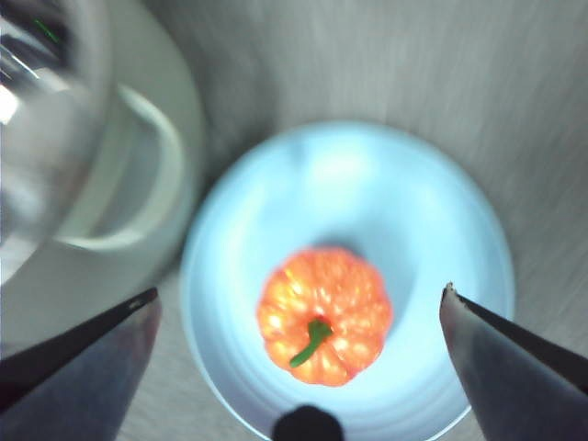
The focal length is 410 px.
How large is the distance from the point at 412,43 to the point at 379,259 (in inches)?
6.16

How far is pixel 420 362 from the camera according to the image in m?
0.264

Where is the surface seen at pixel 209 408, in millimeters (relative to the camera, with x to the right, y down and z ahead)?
(-62, 128, 281)

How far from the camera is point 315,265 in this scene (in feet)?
0.750

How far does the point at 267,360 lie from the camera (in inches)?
10.90

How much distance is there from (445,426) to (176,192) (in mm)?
196

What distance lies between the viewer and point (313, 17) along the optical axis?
0.310 meters

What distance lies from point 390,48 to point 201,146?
0.152m

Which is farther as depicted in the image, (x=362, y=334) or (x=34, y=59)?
(x=362, y=334)

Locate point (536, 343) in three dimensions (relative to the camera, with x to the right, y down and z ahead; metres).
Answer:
(0.054, 0.029, 0.096)

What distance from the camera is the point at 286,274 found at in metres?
0.230

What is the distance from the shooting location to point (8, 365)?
82 mm

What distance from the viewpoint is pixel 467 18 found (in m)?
0.294

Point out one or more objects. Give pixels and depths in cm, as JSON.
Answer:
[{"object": "plate", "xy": [367, 184], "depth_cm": 28.3}, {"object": "pumpkin", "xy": [322, 312], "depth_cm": 22.3}]

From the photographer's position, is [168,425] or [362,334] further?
[168,425]

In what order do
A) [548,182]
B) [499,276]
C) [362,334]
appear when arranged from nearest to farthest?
[362,334]
[499,276]
[548,182]

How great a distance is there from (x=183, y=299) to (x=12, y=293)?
0.101m

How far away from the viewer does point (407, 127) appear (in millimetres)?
290
